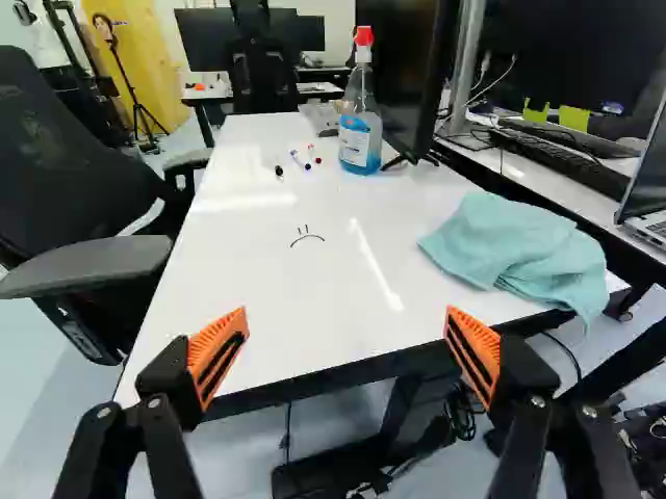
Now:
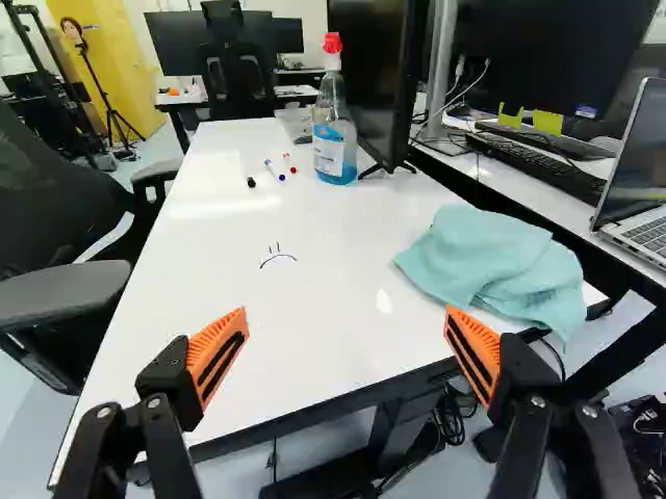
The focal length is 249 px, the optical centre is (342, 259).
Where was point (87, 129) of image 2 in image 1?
[115, 122]
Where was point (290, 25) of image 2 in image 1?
[313, 23]
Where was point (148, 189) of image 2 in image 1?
[178, 177]
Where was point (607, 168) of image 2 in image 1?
[631, 167]
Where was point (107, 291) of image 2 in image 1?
[156, 258]
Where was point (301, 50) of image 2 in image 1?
[322, 48]
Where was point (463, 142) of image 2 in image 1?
[486, 138]
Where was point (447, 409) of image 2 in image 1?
[459, 403]
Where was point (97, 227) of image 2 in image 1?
[130, 210]
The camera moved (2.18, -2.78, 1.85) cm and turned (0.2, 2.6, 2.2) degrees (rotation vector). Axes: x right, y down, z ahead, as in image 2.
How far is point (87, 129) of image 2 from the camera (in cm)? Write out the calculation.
In image 1: (115, 122)
Lens distortion: too large to triangulate
Depth ≈ 240.8 cm
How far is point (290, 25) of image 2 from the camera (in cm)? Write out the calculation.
In image 1: (313, 23)
Lens distortion: small
Without the rotation = (313, 23) rotated by (-0.2, -2.6, -2.2) degrees = (293, 24)
Disparity in x = 293 - 290 = 3 px, too small to triangulate
Depth ≈ 352.1 cm
